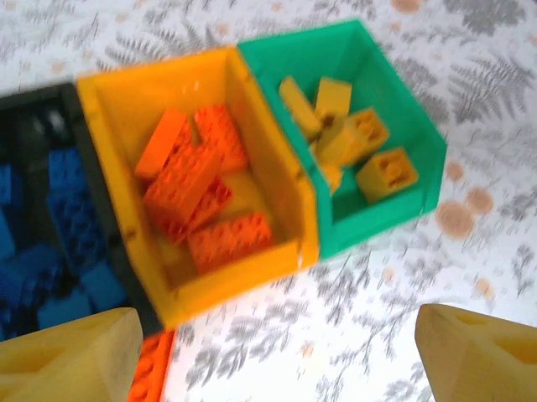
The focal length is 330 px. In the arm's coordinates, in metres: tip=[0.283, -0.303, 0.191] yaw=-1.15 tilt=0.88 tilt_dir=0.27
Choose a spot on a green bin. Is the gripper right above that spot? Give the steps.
Green bin: pixel (369, 221)
Going straight down, the gripper lands at: (236, 336)
Offset right in the image ~ 0.100 m
Offset up in the image ~ 0.084 m
Image right, in the arm's axes = (cos(yaw), sin(yaw)) = (cos(-1.15), sin(-1.15)) = (0.408, -0.913)
Image up, in the arm's axes = (-sin(yaw), cos(yaw)) = (0.913, 0.408)
Move = offset right * image right + offset up * image up = 0.100 * (0.408, -0.913) + 0.084 * (0.913, 0.408) = (0.117, -0.057) m
New position = tip + move = (0.283, -0.303) + (0.117, -0.057) = (0.400, -0.360) m
Length of the move = sqrt(0.117**2 + (-0.057)**2) = 0.130 m
Lined up (within 0.02 m)? 0.130 >= 0.02, so no
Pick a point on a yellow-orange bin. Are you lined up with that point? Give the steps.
Yellow-orange bin: pixel (118, 110)
Going straight down, the gripper lands at: (236, 336)
Offset right in the image ~ -0.100 m
Offset up in the image ~ 0.161 m
Image right, in the arm's axes = (cos(yaw), sin(yaw)) = (cos(-1.15), sin(-1.15)) = (0.408, -0.913)
Image up, in the arm's axes = (-sin(yaw), cos(yaw)) = (0.913, 0.408)
Move = offset right * image right + offset up * image up = -0.100 * (0.408, -0.913) + 0.161 * (0.913, 0.408) = (0.106, 0.157) m
New position = tip + move = (0.283, -0.303) + (0.106, 0.157) = (0.389, -0.146) m
Length of the move = sqrt(0.106**2 + 0.157**2) = 0.189 m
Lined up (within 0.02 m)? 0.189 >= 0.02, so no
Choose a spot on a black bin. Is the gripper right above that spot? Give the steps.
Black bin: pixel (33, 126)
Going straight down, the gripper lands at: (236, 336)
Offset right in the image ~ -0.154 m
Offset up in the image ~ 0.139 m
Image right, in the arm's axes = (cos(yaw), sin(yaw)) = (cos(-1.15), sin(-1.15)) = (0.408, -0.913)
Image up, in the arm's axes = (-sin(yaw), cos(yaw)) = (0.913, 0.408)
Move = offset right * image right + offset up * image up = -0.154 * (0.408, -0.913) + 0.139 * (0.913, 0.408) = (0.064, 0.197) m
New position = tip + move = (0.283, -0.303) + (0.064, 0.197) = (0.347, -0.106) m
Length of the move = sqrt(0.064**2 + 0.197**2) = 0.207 m
Lined up (within 0.02 m)? 0.207 >= 0.02, so no
